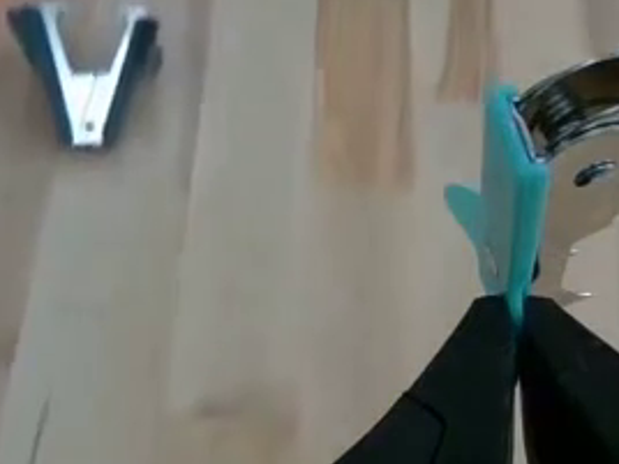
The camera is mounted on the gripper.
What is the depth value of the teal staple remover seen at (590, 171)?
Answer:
It's 11.4 centimeters away.
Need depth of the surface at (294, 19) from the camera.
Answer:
33.8 centimeters from the camera.
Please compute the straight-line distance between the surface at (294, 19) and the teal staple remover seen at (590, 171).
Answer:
It comes to 24.4 centimeters.
